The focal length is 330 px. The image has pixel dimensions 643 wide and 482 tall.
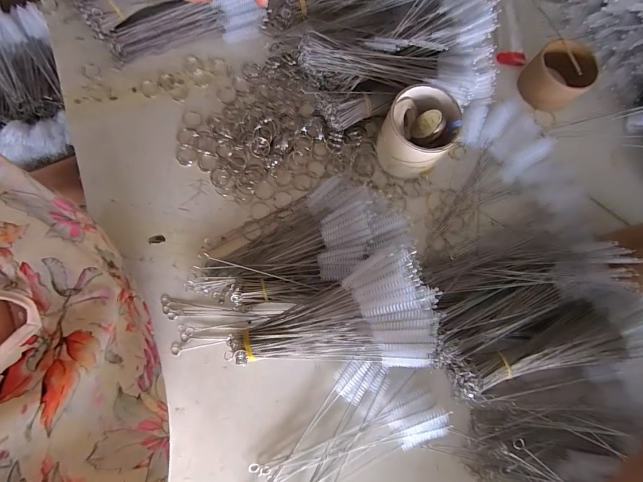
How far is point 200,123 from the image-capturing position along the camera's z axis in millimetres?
419

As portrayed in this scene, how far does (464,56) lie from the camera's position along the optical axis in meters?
0.39

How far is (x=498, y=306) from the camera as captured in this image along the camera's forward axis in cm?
36.4

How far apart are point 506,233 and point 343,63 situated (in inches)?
11.26

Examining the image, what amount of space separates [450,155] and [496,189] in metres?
0.07

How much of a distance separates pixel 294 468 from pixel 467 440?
0.620ft

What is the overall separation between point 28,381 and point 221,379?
0.678ft

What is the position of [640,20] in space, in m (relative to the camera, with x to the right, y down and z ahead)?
(0.423, -0.292, 0.434)

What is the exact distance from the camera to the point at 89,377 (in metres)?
0.20

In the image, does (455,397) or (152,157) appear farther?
(152,157)

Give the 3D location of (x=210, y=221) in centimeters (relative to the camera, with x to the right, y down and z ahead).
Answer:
(-13.5, -2.4, 39.9)

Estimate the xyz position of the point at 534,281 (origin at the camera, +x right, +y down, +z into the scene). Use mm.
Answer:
(237, 45, 363)

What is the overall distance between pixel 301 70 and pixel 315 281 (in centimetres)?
28.2

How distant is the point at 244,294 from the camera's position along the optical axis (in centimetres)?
35.0

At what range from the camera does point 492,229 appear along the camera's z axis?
406 millimetres

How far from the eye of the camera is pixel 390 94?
39.8 cm

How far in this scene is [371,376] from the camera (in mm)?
363

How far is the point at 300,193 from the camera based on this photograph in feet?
1.35

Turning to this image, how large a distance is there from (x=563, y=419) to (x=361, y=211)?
308 mm
